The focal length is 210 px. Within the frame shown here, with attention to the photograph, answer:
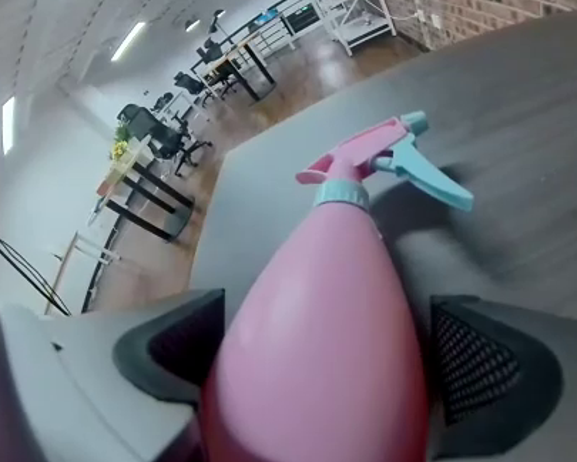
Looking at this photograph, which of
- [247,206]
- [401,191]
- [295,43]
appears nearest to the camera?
[401,191]

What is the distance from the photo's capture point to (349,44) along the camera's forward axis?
1787mm

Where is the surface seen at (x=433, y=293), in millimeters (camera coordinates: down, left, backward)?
(38, -79, -105)

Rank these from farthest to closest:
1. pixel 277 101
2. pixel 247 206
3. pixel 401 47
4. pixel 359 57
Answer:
pixel 277 101, pixel 359 57, pixel 401 47, pixel 247 206

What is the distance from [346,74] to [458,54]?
211.3cm

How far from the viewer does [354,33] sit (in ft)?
5.66

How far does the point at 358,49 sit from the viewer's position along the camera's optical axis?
188.1 centimetres

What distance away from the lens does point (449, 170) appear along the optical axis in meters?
0.12

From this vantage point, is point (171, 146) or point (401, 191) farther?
point (171, 146)

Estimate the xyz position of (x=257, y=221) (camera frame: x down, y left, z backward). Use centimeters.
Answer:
(-0.9, 3.2, -22.1)

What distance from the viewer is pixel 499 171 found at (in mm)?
98

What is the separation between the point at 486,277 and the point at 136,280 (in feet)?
9.74

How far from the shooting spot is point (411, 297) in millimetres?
113

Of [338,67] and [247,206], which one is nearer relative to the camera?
[247,206]

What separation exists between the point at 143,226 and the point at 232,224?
2.13m

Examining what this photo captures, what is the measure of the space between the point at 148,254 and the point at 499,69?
9.721ft

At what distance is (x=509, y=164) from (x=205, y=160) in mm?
3003

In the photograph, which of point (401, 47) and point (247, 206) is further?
point (401, 47)

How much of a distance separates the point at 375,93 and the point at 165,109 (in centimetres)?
396.0

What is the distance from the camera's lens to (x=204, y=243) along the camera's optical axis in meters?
0.26

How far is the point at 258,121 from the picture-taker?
232.5 centimetres

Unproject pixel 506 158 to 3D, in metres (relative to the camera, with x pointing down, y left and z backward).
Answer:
(-0.043, -0.148, -0.096)

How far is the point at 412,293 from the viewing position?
0.372ft
